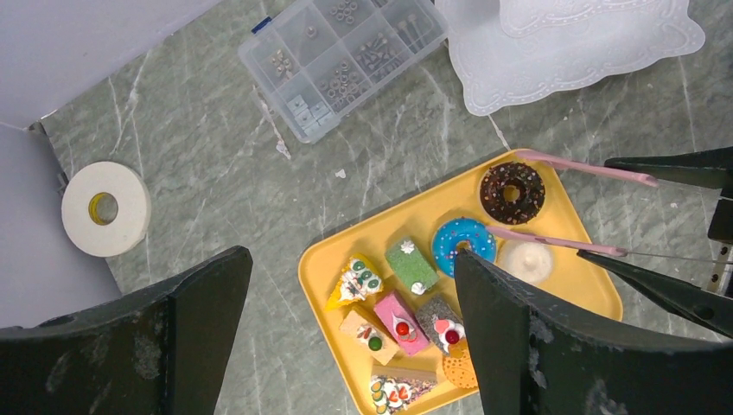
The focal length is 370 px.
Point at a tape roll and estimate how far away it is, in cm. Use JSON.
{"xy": [105, 207], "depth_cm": 47.8}
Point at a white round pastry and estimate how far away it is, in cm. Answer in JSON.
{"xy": [525, 259], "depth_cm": 38.6}
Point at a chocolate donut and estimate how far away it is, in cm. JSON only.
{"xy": [512, 193], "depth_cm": 39.4}
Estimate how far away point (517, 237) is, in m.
0.400
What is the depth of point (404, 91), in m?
0.436
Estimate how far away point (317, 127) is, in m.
0.408
